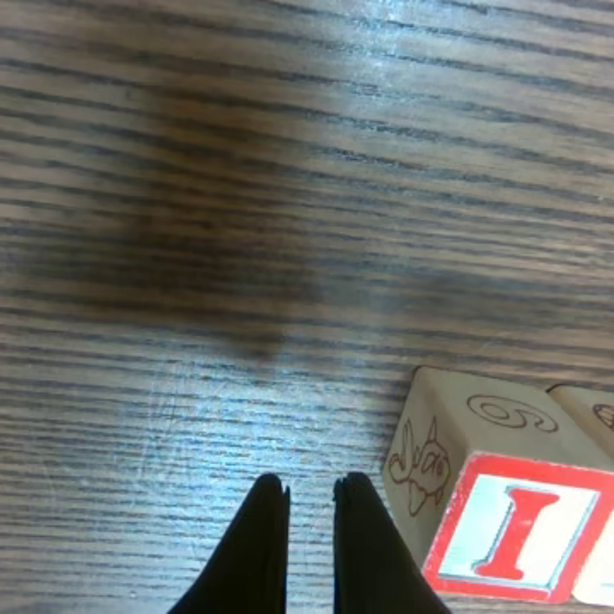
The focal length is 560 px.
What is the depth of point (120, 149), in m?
0.096
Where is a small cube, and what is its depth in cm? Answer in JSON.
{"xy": [503, 485], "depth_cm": 9.1}
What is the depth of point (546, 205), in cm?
10.6
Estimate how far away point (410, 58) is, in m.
0.095
